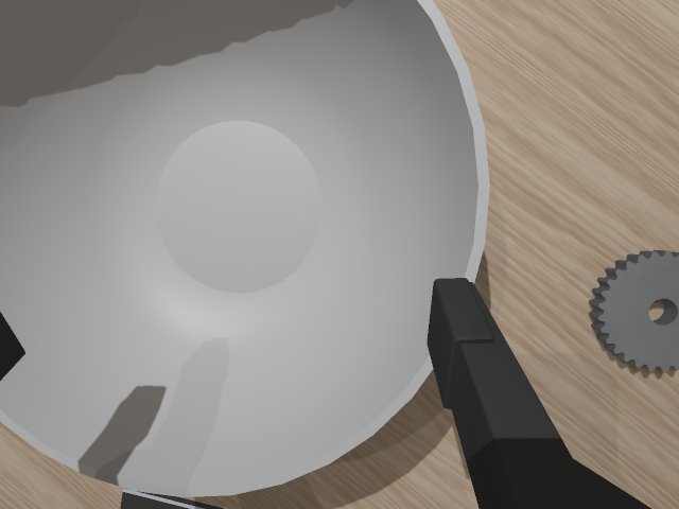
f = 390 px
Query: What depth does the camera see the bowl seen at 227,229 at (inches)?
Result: 6.8 inches from the camera.
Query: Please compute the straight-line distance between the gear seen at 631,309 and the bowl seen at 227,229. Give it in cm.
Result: The distance is about 16.7 centimeters.
